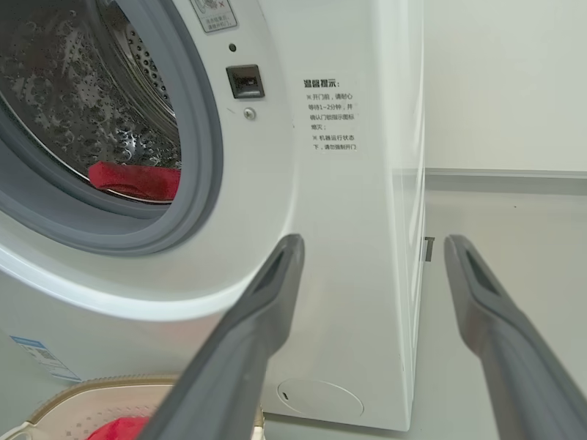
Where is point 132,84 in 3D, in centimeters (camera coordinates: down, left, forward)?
(-23.5, 27.5, 67.0)

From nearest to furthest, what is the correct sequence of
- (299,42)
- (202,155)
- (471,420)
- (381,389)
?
(299,42)
(202,155)
(381,389)
(471,420)

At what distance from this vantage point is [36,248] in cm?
43.4

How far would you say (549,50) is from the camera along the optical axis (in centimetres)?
59.1

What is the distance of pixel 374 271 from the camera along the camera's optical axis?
0.910 feet

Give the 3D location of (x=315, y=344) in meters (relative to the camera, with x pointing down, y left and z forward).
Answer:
(0.123, -0.023, 0.360)

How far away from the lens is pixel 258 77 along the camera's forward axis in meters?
0.229

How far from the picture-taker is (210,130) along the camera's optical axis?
264mm

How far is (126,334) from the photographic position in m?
0.453

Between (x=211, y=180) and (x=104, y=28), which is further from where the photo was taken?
(x=104, y=28)

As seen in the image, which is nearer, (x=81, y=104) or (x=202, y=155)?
(x=202, y=155)

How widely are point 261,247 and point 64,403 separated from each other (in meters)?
0.325

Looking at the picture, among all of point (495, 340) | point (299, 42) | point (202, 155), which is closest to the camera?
point (495, 340)

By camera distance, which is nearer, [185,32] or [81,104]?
[185,32]

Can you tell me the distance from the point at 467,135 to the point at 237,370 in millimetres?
822

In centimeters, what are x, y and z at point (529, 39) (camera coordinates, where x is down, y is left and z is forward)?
(-33.9, -43.7, 59.4)

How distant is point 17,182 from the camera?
1.336 feet

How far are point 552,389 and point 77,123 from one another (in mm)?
636

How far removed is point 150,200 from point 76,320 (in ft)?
0.546

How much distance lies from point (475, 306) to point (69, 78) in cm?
66.7

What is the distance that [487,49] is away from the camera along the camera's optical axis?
63.2cm

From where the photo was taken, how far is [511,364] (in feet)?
0.199

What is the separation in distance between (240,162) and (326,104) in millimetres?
93
